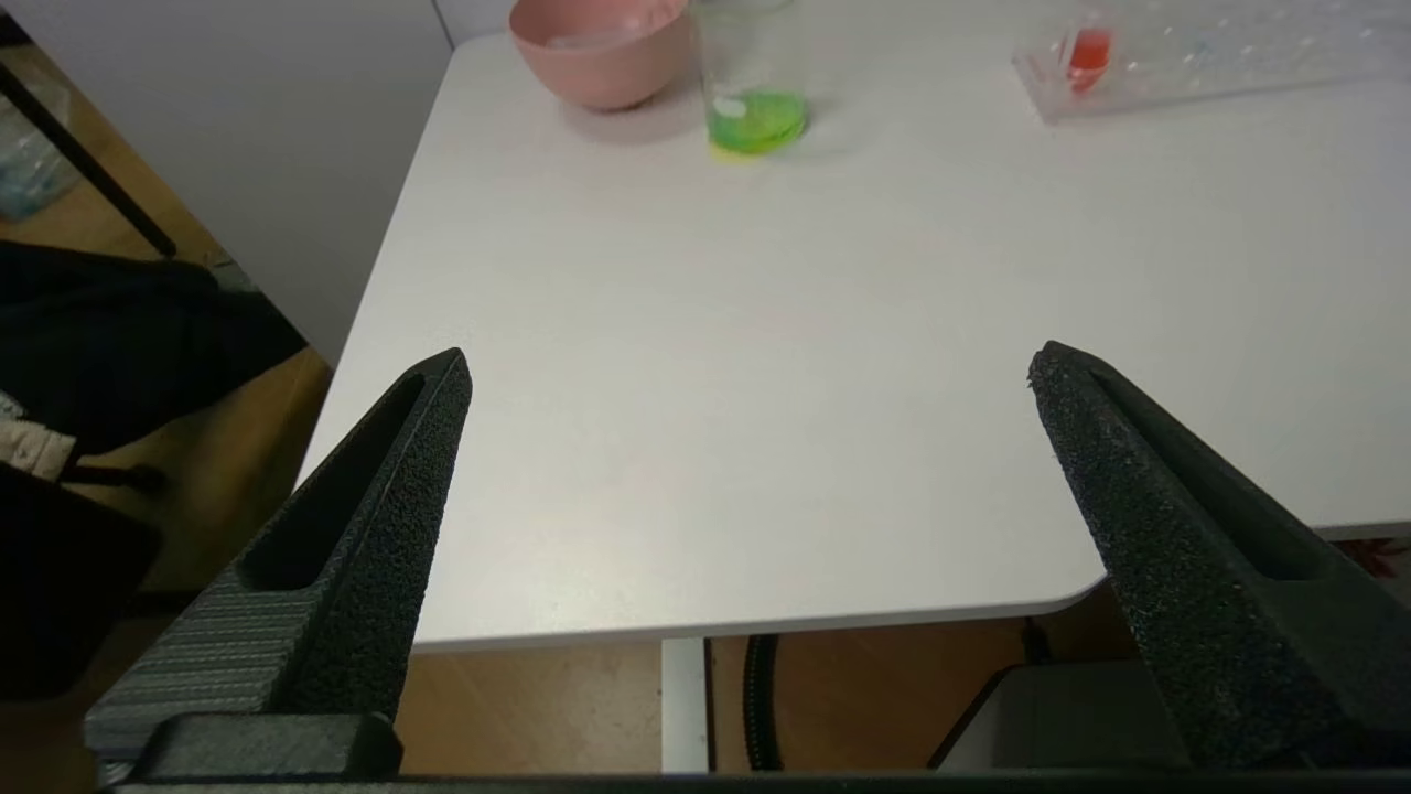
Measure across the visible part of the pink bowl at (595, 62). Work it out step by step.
Physical size ≈ 12.8 cm
Edges: (521, 55), (689, 55)
Size in the image = 689 − 521 = 168 px
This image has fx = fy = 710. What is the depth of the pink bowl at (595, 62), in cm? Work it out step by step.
Distance = focal length × physical size / size in the image = 710 × 12.8 / 168 = 54.1 cm
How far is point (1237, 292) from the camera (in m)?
0.390
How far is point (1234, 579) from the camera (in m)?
0.073
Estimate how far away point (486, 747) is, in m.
1.048
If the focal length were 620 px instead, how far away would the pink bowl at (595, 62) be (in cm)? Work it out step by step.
Distance = focal length × physical size / size in the image = 620 × 12.8 / 168 = 47.2 cm
